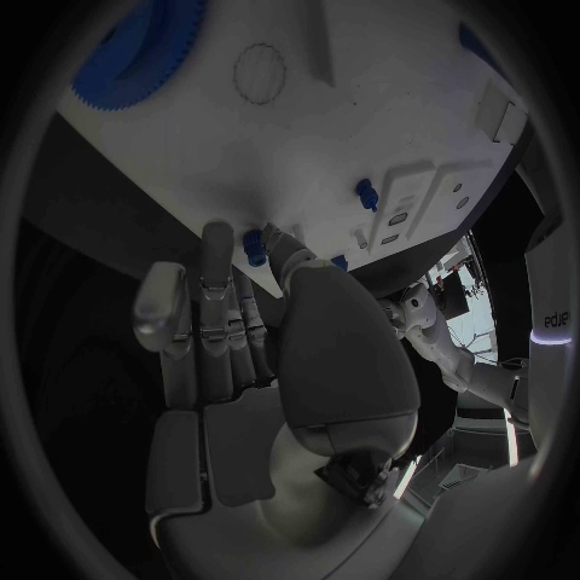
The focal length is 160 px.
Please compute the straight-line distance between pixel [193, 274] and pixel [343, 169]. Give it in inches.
Best guess: 6.8 in.

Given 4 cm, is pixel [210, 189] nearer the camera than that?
No.

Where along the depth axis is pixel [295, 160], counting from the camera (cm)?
The depth is 8.8 cm.

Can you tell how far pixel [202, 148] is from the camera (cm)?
I'd estimate 6.7 cm.

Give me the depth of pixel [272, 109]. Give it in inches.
I'd estimate 2.4 in.

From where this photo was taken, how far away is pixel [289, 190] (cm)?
It's roughly 10.8 cm from the lens.

